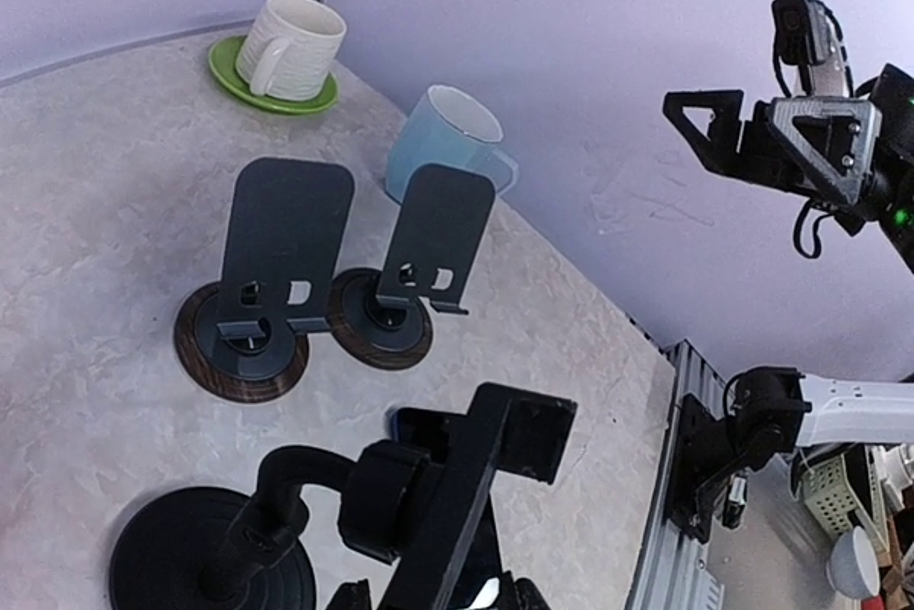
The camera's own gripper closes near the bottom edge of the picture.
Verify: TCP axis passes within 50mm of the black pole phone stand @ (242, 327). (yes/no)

No.

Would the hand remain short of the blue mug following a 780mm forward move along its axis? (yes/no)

No.

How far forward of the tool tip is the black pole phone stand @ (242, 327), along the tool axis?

Roughly 202mm.

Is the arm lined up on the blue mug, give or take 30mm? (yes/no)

No.

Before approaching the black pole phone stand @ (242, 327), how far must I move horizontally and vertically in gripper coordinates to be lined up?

105mm left; 36mm down.

